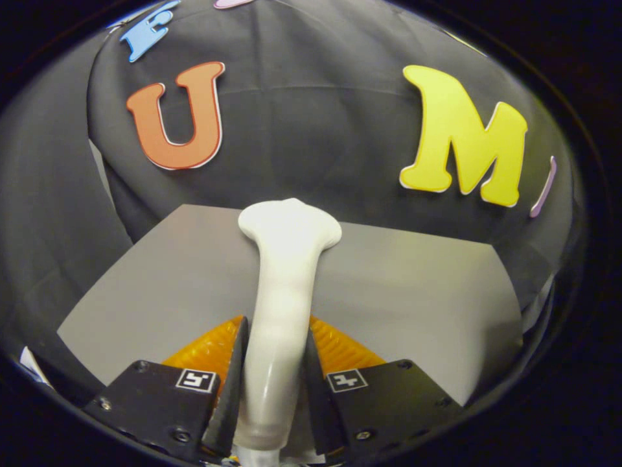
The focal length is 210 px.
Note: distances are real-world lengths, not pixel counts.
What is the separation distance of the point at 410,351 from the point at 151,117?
57.0 cm

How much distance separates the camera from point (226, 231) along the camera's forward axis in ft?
0.60

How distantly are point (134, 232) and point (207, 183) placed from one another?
36.5 cm

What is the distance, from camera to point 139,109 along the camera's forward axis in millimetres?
253

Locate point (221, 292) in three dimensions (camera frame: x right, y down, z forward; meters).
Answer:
(-0.059, 0.046, 0.126)

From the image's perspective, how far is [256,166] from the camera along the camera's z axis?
37.3 centimetres

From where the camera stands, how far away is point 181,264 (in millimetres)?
142

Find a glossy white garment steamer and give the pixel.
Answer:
[281, 285]

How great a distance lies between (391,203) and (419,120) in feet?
0.69

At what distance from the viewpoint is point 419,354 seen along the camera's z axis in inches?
3.68

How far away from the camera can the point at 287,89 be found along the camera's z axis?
0.27 metres

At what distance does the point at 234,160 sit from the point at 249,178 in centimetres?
5.1

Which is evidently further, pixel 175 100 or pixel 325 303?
pixel 175 100

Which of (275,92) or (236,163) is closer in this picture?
(275,92)

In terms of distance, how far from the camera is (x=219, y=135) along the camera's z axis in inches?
12.89

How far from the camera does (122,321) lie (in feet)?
0.29

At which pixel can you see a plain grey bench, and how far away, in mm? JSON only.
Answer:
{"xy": [414, 292], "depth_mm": 134}

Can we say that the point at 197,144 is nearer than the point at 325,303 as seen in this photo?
No

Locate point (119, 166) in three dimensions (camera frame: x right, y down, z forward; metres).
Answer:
(-0.483, -0.209, 0.337)
